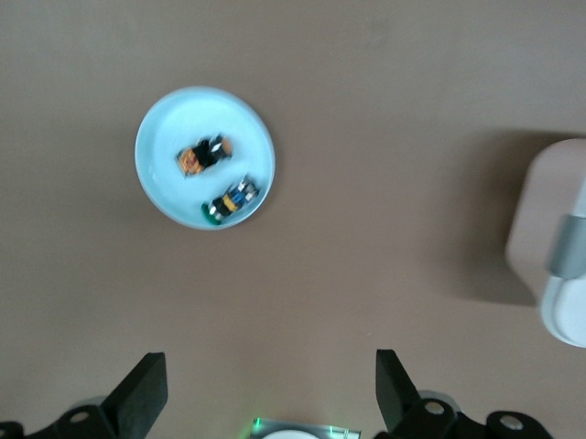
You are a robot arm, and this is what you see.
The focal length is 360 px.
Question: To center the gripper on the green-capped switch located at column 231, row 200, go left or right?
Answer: Left, judging by the image.

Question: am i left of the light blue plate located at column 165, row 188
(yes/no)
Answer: No

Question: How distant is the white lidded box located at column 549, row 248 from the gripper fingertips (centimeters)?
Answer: 35.1 cm in a straight line.

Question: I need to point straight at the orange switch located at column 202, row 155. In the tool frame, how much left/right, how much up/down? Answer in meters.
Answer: To center the orange switch located at column 202, row 155 on the tool axis, the gripper moves 0.108 m left and 0.122 m up.

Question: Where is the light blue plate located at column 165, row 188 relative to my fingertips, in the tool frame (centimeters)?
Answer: Move the gripper 17.1 cm left, 8.1 cm up and 33.4 cm forward.

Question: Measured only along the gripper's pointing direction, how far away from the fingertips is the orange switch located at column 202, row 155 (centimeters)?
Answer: Close to 29.7 cm.

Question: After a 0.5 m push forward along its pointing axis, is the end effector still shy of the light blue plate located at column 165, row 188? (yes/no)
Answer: No

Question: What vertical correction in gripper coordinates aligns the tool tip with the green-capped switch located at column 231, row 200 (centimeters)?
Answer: You'd move 6.5 cm up.

